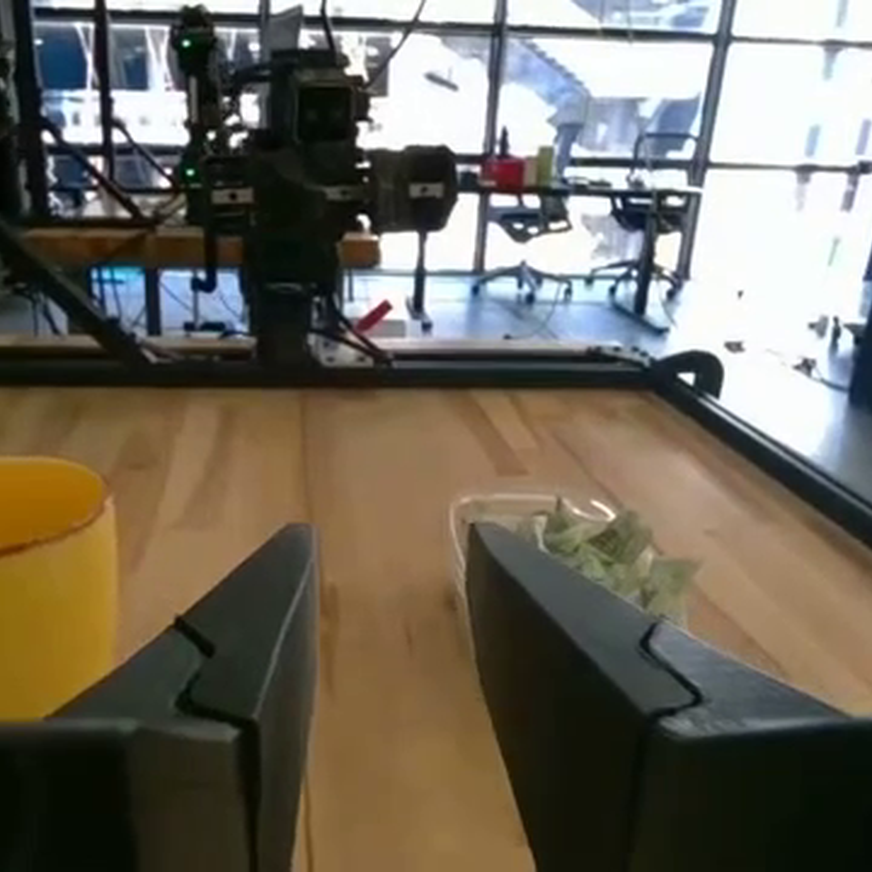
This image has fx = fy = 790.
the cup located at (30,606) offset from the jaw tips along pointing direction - 139 mm.
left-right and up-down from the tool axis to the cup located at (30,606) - Left 116 mm, then down 97 mm.
